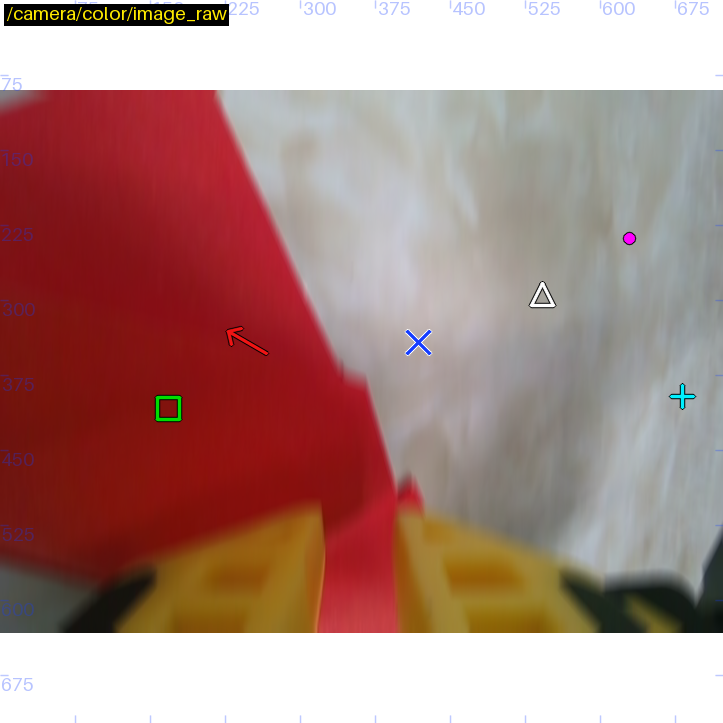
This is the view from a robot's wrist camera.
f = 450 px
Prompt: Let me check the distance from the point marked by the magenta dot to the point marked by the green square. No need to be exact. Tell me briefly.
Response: Best guess: 19 cm.

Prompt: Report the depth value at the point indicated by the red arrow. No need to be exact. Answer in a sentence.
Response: It's roughly 7 cm from the lens.

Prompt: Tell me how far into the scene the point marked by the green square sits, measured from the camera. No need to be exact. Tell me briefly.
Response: Depth: 7 cm.

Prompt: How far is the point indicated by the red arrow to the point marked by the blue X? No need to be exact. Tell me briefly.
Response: roughly 5 cm

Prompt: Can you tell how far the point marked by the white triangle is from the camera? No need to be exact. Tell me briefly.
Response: Looks like 14 cm.

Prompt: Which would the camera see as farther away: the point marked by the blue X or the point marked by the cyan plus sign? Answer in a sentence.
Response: The point marked by the cyan plus sign is further away.

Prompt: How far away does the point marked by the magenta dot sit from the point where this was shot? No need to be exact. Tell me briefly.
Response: Roughly 18 cm.

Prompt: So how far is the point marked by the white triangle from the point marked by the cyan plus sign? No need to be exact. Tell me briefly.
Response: 20 cm or so.

